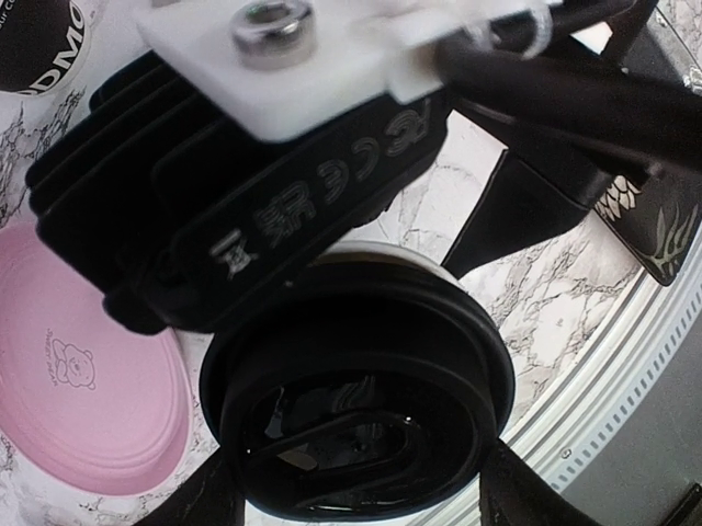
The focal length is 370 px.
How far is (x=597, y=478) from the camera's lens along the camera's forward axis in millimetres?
284

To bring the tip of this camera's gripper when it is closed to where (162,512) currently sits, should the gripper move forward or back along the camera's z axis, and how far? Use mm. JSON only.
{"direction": "back", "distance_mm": 36}

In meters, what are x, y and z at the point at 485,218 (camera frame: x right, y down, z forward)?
(0.034, -0.014, 0.094)

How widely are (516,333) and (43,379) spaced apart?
34.0 centimetres

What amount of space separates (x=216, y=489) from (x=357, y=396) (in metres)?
0.041

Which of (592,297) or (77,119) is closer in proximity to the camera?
(77,119)

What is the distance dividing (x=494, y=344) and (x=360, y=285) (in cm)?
3.8

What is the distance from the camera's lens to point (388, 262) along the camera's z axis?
0.093m

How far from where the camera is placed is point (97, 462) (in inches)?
8.15

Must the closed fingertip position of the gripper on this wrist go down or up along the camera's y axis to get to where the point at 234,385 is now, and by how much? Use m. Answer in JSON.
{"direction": "up", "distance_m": 0.026}

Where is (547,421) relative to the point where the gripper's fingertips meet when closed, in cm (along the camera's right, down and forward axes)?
(15.3, 6.9, 16.3)

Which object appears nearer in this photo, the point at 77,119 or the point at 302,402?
the point at 302,402

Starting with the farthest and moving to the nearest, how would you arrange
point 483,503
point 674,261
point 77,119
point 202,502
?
point 674,261, point 77,119, point 483,503, point 202,502

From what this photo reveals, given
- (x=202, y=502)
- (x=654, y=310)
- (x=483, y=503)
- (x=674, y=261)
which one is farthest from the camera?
(x=654, y=310)

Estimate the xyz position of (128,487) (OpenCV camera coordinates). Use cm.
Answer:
(-16.3, 15.5, 19.9)

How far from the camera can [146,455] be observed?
212 millimetres

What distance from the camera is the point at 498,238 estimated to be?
0.095 m

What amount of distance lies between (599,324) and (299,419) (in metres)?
0.257

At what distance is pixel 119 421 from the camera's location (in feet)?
0.681

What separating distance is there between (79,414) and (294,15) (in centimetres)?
29.1

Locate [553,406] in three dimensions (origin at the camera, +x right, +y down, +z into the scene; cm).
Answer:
(15.6, 10.8, 25.3)

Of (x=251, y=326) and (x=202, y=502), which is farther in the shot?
(x=251, y=326)

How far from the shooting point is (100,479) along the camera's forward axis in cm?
20.0

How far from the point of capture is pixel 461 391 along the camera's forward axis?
81mm

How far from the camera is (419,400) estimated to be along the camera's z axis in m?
0.085

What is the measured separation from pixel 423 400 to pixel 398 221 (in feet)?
0.452

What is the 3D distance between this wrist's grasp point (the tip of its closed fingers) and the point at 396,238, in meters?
0.140
